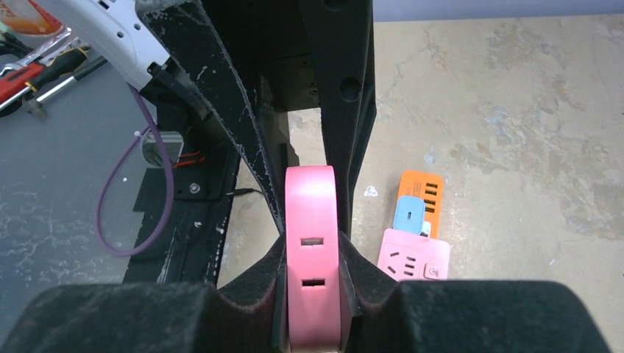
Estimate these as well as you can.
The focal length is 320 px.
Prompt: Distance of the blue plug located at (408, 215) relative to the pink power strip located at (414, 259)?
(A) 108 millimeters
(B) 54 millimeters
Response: B

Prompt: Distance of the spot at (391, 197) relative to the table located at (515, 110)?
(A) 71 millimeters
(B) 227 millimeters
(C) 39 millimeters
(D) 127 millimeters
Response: B

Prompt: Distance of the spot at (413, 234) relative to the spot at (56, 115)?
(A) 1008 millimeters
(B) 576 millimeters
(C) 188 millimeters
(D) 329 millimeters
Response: B

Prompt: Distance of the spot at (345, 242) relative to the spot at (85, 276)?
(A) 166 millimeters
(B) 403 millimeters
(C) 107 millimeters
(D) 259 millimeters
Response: B

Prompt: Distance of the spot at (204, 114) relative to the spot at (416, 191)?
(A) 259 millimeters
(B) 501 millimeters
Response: A

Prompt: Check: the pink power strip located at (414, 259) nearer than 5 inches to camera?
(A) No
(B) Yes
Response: A

